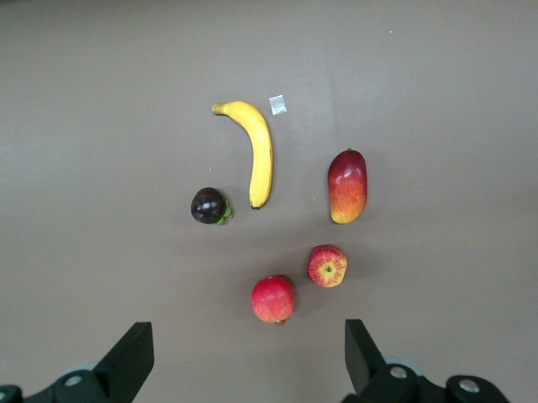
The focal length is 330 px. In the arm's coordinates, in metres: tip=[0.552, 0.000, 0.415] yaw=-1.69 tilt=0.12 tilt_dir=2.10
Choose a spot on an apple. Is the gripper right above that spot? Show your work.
Apple: pixel (328, 262)
Where the gripper would land: (289, 201)
Gap right in the image ≈ 0.065 m
Gap up in the image ≈ -0.091 m
Image right, in the arm's axes = (cos(yaw), sin(yaw)) = (cos(-1.69), sin(-1.69)) = (-0.119, -0.993)
Image up, in the arm's axes = (-sin(yaw), cos(yaw)) = (0.993, -0.119)
Move = gap right · image right + gap up · image up = 0.065 · (-0.119, -0.993) + (-0.091) · (0.993, -0.119) = (-0.098, -0.054) m
New position = tip + move = (0.552, 0.000) + (-0.098, -0.054) = (0.454, -0.054) m
Distance to move = √((-0.098)² + (-0.054)²) = 0.112 m
Lined up (within 0.02 m)? 0.112 ≥ 0.02, so no
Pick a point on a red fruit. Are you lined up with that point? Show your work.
Red fruit: pixel (271, 297)
Where the gripper would land: (289, 201)
Gap right in the image ≈ -0.027 m
Gap up in the image ≈ -0.152 m
Image right, in the arm's axes = (cos(yaw), sin(yaw)) = (cos(-1.69), sin(-1.69)) = (-0.119, -0.993)
Image up, in the arm's axes = (-sin(yaw), cos(yaw)) = (0.993, -0.119)
Move = gap right · image right + gap up · image up = -0.027 · (-0.119, -0.993) + (-0.152) · (0.993, -0.119) = (-0.148, 0.045) m
New position = tip + move = (0.552, 0.000) + (-0.148, 0.045) = (0.404, 0.045) m
Distance to move = √((-0.148)² + 0.045²) = 0.155 m
Lined up (within 0.02 m)? 0.155 ≥ 0.02, so no
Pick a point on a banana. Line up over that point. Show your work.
Banana: pixel (247, 117)
Where the gripper would land: (289, 201)
Gap right in the image ≈ -0.065 m
Gap up in the image ≈ 0.145 m
Image right, in the arm's axes = (cos(yaw), sin(yaw)) = (cos(-1.69), sin(-1.69)) = (-0.119, -0.993)
Image up, in the arm's axes = (-sin(yaw), cos(yaw)) = (0.993, -0.119)
Move = gap right · image right + gap up · image up = -0.065 · (-0.119, -0.993) + 0.145 · (0.993, -0.119) = (0.152, 0.047) m
New position = tip + move = (0.552, 0.000) + (0.152, 0.047) = (0.704, 0.047) m
Distance to move = √(0.152² + 0.047²) = 0.159 m
Lined up before moving (within 0.02 m)? 0.159 ≥ 0.02, so no
